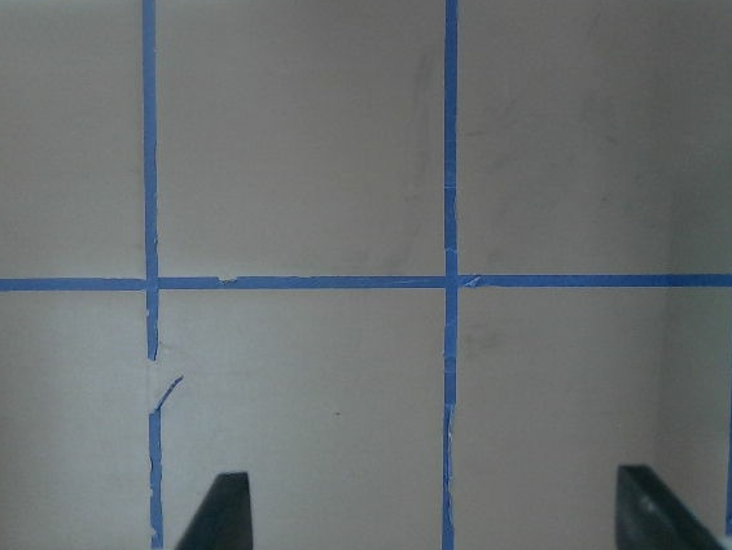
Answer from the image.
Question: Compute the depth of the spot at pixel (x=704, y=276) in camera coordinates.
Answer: 48.4cm.

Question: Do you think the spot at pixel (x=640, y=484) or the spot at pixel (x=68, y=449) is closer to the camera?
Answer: The spot at pixel (x=640, y=484).

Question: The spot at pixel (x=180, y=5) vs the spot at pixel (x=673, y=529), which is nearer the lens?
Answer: The spot at pixel (x=673, y=529).

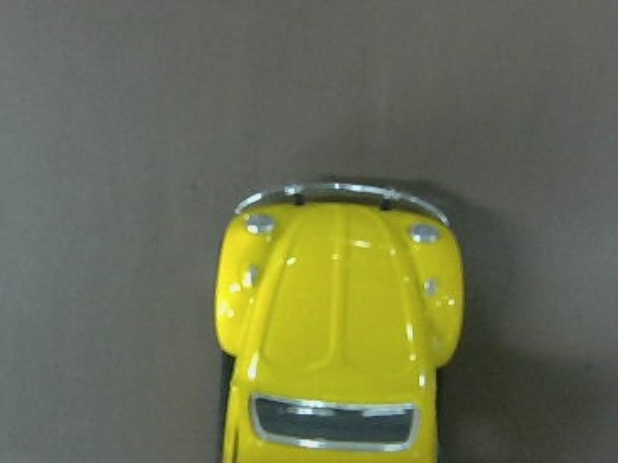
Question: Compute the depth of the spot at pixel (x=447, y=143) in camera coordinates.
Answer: 16.7cm.

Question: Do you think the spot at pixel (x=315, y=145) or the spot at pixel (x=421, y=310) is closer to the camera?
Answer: The spot at pixel (x=421, y=310).

